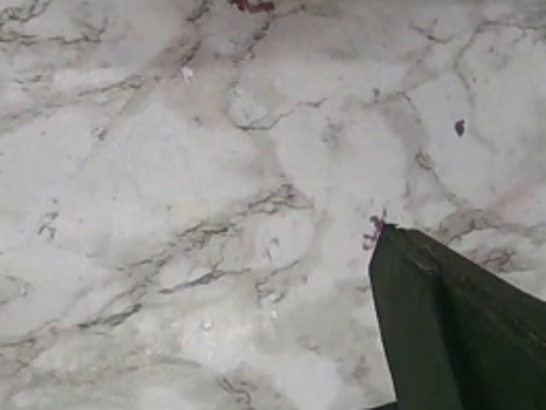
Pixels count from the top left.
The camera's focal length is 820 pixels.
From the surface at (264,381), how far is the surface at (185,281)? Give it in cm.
6.6 centimetres
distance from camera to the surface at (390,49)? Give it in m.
0.446 metres
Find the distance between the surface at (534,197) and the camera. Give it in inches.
19.9 inches
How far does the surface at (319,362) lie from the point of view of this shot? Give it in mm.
420 millimetres
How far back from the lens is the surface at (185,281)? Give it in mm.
380 millimetres
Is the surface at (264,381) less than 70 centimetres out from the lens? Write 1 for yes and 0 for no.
1
